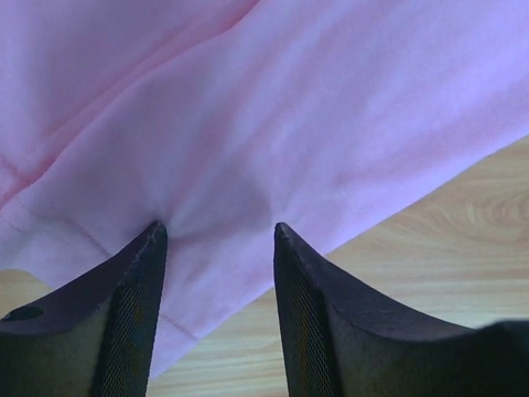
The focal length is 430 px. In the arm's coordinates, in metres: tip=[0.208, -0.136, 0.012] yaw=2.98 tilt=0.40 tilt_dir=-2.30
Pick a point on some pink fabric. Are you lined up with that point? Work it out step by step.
Pink fabric: at (83, 76)
Going straight down, the gripper lands at: (216, 230)
Offset right in the image ≈ -0.037 m
Offset up in the image ≈ 0.056 m
Image right, in the arm's axes = (cos(yaw), sin(yaw)) = (cos(2.98), sin(2.98)) = (-0.987, 0.161)
Image up, in the arm's axes = (-sin(yaw), cos(yaw)) = (-0.161, -0.987)
Move = offset right × image right + offset up × image up = -0.037 × (-0.987, 0.161) + 0.056 × (-0.161, -0.987) = (0.028, -0.061) m
Target = tip + move = (0.208, -0.136) + (0.028, -0.061) = (0.236, -0.197) m
Distance to move = √(0.028² + (-0.061)²) = 0.067 m
Lined up (within 0.02 m)? 0.067 ≥ 0.02, so no
